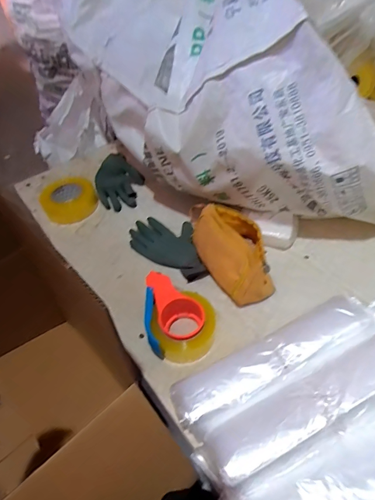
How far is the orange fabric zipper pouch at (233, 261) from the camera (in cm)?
66.8
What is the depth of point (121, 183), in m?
0.863
